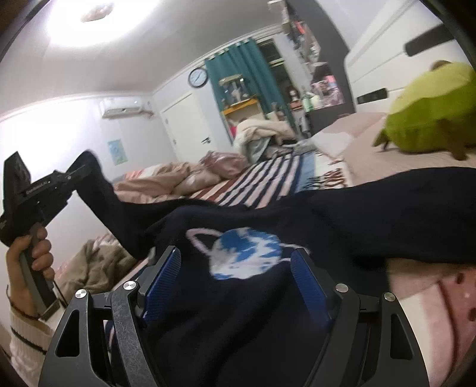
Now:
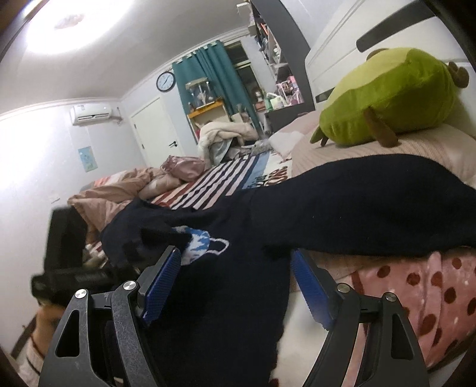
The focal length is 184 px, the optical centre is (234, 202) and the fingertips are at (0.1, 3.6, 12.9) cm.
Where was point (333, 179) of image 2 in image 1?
[421, 187]
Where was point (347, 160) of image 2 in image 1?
[430, 168]
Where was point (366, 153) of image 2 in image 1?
[443, 163]
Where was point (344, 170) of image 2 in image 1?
[431, 179]
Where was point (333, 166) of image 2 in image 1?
[419, 174]
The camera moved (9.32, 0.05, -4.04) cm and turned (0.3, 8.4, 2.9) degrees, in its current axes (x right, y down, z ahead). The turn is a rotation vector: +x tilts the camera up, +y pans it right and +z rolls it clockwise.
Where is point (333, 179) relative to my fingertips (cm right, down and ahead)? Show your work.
Same point in image 1: (421, 187)
Lens distortion: too large to triangulate
Depth by eye ≈ 21.7 cm
Right of the camera ≈ 13.0 cm
Down from the camera ≈ -3.0 cm
From the fingertips = (right, down, depth) - fingertips = (13.0, -3.0, 21.7) - (0.1, 3.6, 12.9) = (12.9, -6.6, 8.8) cm
Would the fingertips close on that exact spot? no
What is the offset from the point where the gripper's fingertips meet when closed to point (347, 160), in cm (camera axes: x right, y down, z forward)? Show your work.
Same point in image 1: (430, 168)
Lens distortion: too large to triangulate
Depth by eye ≈ 21.9 cm
Right of the camera ≈ 15.8 cm
Down from the camera ≈ -5.9 cm
From the fingertips = (right, down, depth) - fingertips = (15.8, -5.9, 21.9) - (0.1, 3.6, 12.9) = (15.7, -9.5, 9.0) cm
Would the fingertips close on that exact spot? no
